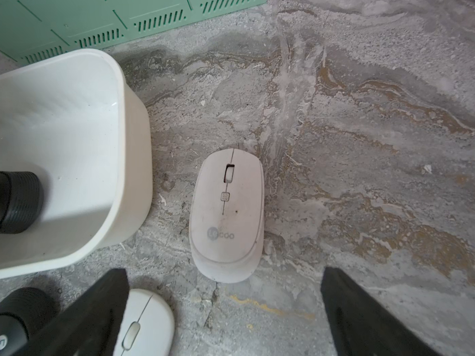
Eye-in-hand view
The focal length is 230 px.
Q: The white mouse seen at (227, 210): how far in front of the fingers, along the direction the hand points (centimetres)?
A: 7.4
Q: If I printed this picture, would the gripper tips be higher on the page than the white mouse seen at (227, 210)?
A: no
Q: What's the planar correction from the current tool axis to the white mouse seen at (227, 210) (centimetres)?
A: left by 0.1, then down by 2.8
